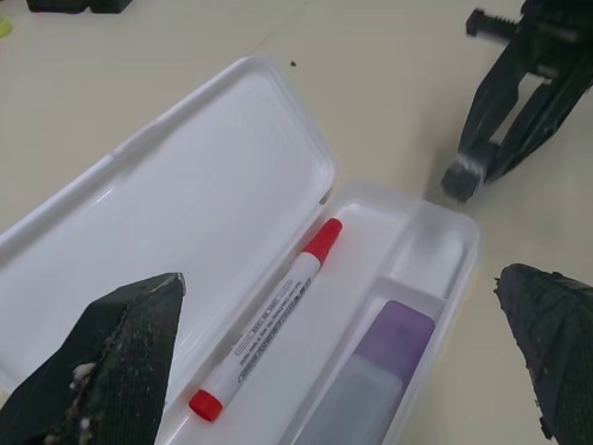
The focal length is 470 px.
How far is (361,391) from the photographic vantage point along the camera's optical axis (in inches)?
8.01

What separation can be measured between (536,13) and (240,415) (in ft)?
0.731

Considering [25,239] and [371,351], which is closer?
[25,239]

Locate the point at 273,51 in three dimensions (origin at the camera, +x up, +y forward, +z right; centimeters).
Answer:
(16.3, 46.0, -2.2)

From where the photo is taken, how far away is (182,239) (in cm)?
21.3

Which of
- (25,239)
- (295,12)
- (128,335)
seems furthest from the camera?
(295,12)

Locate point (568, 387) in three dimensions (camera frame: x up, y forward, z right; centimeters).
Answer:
(-2.7, 7.5, 4.4)

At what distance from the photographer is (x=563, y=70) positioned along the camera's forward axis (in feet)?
0.688

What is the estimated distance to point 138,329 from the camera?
77 millimetres

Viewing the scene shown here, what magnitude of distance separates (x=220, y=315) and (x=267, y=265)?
37mm

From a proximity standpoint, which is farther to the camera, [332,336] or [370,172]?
[370,172]

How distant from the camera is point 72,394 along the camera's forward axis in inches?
2.35

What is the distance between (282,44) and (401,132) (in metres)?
0.191

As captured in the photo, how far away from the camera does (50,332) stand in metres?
0.169

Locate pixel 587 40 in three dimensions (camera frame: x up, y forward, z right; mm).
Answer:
(79, 206, 127)

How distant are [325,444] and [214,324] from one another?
0.072 meters

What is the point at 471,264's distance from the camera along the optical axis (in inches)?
9.80

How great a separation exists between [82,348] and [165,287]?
2.5 centimetres

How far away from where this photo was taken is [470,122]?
0.742 feet

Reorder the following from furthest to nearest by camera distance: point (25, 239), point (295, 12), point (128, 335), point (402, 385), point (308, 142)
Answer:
point (295, 12) > point (308, 142) > point (402, 385) > point (25, 239) > point (128, 335)

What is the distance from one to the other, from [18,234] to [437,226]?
207mm

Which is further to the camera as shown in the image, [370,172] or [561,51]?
[370,172]

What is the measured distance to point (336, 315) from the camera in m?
0.232
